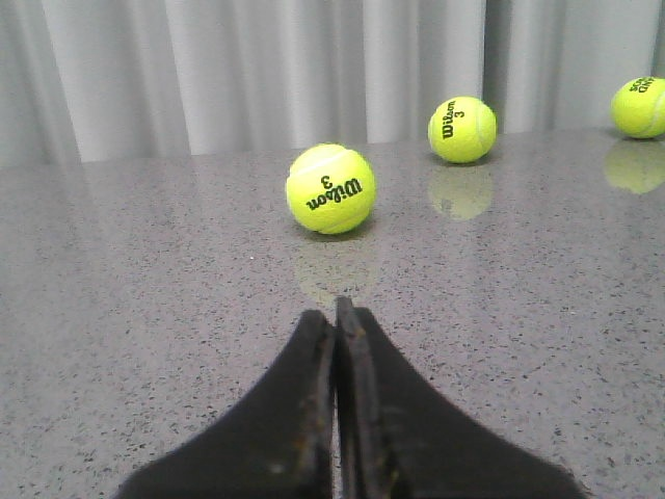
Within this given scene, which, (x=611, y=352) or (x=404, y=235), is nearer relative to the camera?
(x=611, y=352)

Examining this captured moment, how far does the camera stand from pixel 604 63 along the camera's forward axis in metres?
0.635

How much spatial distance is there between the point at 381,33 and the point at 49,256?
0.425 m

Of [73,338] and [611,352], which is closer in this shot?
[611,352]

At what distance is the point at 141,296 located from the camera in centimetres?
32.3

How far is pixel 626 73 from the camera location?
63.3 cm

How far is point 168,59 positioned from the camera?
2.009 ft

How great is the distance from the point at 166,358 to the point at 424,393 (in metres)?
0.210

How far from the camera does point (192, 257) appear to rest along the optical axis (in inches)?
14.56

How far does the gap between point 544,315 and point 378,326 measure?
19.1 cm

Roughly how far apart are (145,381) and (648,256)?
29.9 centimetres

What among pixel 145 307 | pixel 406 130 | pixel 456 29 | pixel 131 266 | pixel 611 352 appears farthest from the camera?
pixel 406 130

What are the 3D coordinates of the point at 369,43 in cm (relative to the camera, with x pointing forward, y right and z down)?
(60.8, 4.3, -21.8)

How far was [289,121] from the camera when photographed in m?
0.636

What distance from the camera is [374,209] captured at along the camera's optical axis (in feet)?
1.407

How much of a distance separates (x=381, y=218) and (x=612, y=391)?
221 millimetres

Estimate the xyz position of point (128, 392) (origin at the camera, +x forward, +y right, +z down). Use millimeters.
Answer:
(241, -96, 78)

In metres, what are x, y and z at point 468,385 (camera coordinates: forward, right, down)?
(0.226, 0.060, 0.070)

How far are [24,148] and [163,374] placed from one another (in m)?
0.544

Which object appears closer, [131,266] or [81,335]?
[81,335]

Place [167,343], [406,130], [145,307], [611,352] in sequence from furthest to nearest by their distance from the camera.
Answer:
[406,130] → [145,307] → [167,343] → [611,352]

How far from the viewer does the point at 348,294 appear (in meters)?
0.303

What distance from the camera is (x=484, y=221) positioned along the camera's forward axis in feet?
1.266
